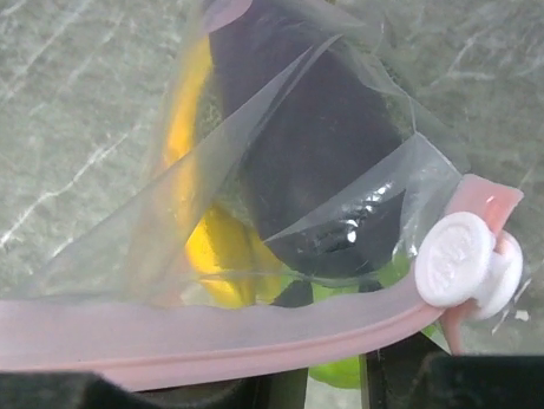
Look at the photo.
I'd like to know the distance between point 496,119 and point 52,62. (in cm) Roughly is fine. 35
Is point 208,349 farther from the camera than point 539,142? no
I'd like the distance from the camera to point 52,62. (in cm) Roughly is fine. 45
